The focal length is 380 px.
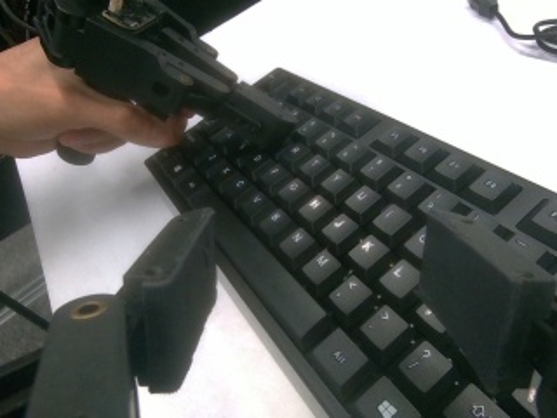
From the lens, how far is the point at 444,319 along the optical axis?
0.090 m

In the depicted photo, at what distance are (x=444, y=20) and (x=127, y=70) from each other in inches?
10.17

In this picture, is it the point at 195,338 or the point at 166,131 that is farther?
the point at 166,131

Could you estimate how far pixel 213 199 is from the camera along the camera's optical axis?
0.221m

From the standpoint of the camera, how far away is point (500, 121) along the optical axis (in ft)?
0.713

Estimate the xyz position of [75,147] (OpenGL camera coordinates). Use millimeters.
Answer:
(-131, 40, -246)

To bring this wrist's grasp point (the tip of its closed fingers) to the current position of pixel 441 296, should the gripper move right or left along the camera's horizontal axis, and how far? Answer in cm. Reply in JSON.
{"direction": "right", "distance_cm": 2.9}

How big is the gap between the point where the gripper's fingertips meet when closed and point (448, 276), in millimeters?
39

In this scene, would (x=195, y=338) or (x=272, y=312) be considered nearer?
(x=195, y=338)

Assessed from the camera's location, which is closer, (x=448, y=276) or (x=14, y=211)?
(x=448, y=276)

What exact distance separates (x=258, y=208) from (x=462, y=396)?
124 millimetres

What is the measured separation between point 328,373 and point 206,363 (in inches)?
2.56

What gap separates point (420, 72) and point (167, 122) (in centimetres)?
18.1

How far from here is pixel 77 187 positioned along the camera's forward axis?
308mm

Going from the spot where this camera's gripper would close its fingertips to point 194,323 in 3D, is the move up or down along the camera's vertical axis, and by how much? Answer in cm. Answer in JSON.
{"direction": "down", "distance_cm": 1.7}

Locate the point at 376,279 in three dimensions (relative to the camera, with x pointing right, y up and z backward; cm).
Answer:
(4.1, -2.9, -15.7)

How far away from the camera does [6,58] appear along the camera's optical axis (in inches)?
8.42

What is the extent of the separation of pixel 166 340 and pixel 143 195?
0.222m

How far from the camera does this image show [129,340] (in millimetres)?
64

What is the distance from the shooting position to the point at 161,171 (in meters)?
0.261

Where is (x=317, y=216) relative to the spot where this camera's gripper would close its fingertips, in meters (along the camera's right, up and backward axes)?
(0.008, 0.003, -0.072)

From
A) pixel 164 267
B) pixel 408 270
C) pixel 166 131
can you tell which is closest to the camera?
pixel 164 267

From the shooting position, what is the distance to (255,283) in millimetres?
175

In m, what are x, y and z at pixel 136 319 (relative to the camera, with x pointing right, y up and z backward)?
(-0.025, -0.019, -0.067)

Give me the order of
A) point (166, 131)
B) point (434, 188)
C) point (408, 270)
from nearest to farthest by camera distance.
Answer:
point (408, 270), point (434, 188), point (166, 131)

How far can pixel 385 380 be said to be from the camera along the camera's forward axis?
0.422ft

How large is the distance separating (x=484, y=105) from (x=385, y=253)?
5.34 inches
